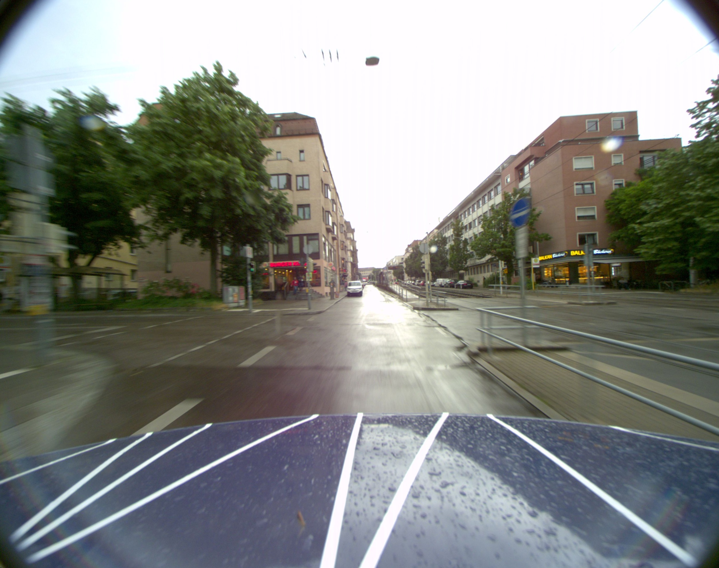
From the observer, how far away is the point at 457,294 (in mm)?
25082

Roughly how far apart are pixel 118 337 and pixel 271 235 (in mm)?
14909

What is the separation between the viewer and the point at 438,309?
43.3 feet

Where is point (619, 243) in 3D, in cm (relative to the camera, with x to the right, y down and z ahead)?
(2777, -468, 2713)

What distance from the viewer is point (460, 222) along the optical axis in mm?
50008

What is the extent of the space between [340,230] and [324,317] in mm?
34916

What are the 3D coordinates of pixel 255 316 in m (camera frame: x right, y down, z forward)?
(-5.49, 1.56, 13.21)

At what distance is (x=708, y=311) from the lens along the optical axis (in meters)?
10.5

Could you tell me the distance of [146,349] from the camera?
691 centimetres

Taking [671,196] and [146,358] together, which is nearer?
[146,358]

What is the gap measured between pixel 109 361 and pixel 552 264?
130 ft

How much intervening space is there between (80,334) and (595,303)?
2258 centimetres

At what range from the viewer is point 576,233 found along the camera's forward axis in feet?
89.3

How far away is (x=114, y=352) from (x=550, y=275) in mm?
38485

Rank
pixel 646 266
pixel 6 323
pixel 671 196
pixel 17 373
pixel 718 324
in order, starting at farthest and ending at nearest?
pixel 646 266
pixel 671 196
pixel 6 323
pixel 718 324
pixel 17 373

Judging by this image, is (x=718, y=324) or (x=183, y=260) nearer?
(x=718, y=324)

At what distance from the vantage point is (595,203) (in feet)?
89.2

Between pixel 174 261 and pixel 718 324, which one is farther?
pixel 174 261

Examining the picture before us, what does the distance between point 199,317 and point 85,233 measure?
1198 centimetres

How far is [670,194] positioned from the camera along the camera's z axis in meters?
17.6

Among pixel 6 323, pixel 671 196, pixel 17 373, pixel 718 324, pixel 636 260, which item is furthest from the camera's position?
pixel 636 260

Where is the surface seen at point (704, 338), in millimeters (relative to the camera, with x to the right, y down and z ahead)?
(8637, 1292, 6350)

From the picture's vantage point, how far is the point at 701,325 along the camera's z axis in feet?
24.5
